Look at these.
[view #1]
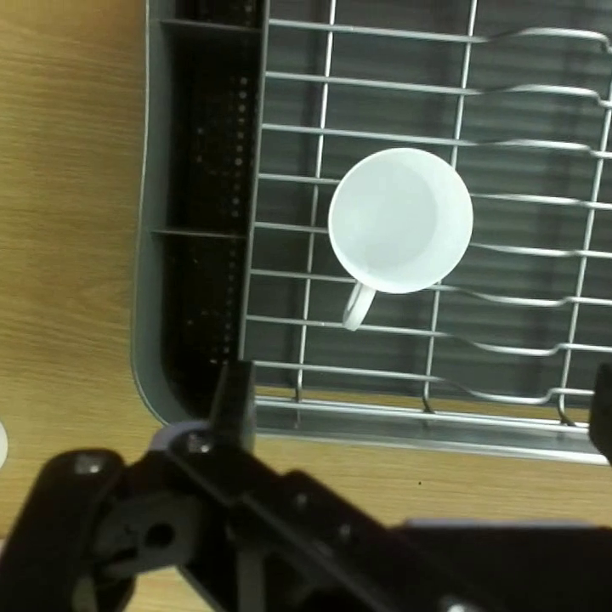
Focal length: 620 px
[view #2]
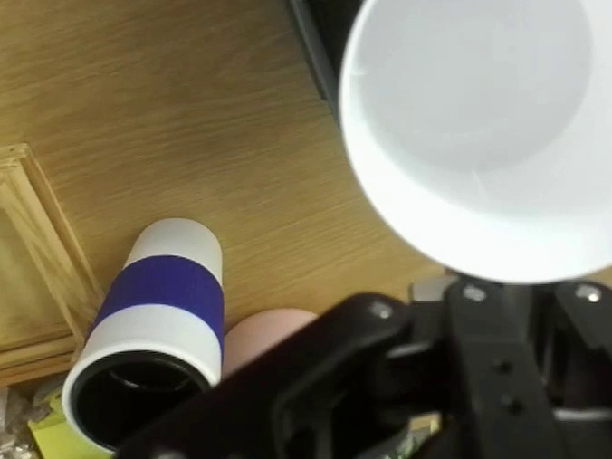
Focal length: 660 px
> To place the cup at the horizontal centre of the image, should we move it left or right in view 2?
Right.
